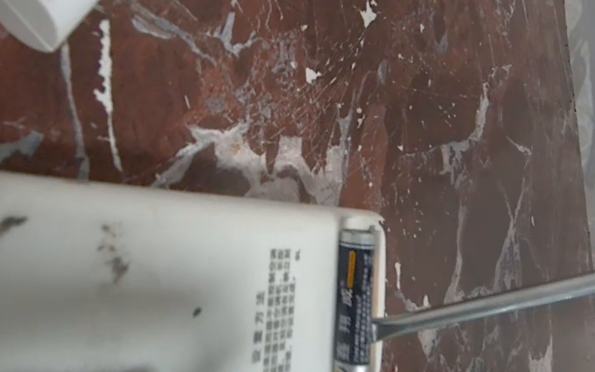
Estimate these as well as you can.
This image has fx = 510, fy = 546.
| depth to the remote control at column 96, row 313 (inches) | 3.4 |
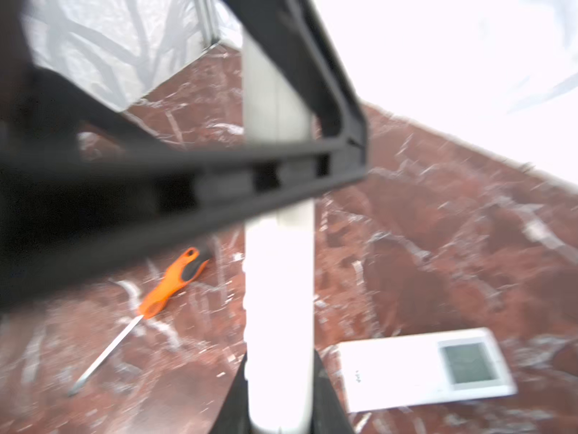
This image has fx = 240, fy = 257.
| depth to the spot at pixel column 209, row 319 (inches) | 11.0 |
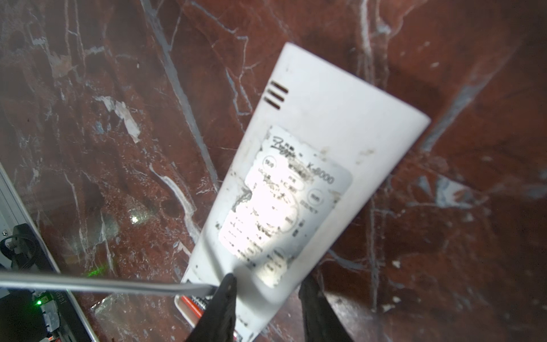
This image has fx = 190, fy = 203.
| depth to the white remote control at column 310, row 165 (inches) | 2.8 |
